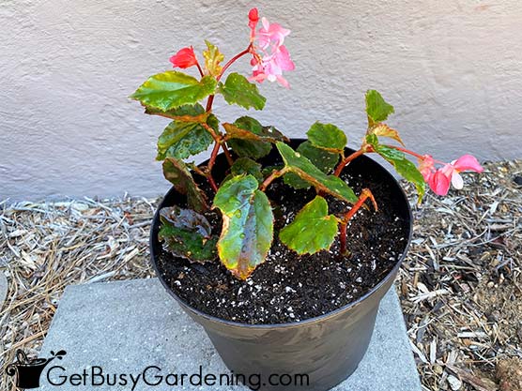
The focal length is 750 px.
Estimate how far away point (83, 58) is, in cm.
84.6
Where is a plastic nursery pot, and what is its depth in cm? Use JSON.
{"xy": [308, 336], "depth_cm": 64.5}
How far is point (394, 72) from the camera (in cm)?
89.0
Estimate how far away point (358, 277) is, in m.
0.666
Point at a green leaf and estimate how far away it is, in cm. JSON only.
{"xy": [243, 225], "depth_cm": 58.9}
